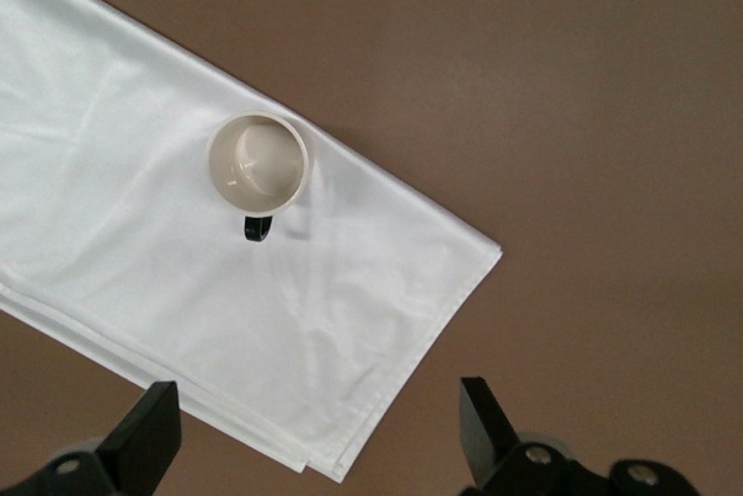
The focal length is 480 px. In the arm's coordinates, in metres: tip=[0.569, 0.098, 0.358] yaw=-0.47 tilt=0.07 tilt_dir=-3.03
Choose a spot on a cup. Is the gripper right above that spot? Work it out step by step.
Cup: pixel (257, 154)
Spot straight below the gripper: (357, 217)
Error right in the picture ≈ -0.105 m
Error up in the picture ≈ 0.069 m
Picture right, in the arm's axes = (cos(yaw), sin(yaw)) = (cos(-0.47), sin(-0.47)) = (0.892, -0.453)
Picture up, in the arm's axes = (-sin(yaw), cos(yaw)) = (0.453, 0.892)
Move = error right × picture right + error up × picture up = -0.105 × (0.892, -0.453) + 0.069 × (0.453, 0.892) = (-0.062, 0.109) m
New position = tip + move = (0.569, 0.098) + (-0.062, 0.109) = (0.507, 0.207) m
Distance to move = √((-0.062)² + 0.109²) = 0.125 m
Lined up (within 0.02 m)? 0.125 ≥ 0.02, so no
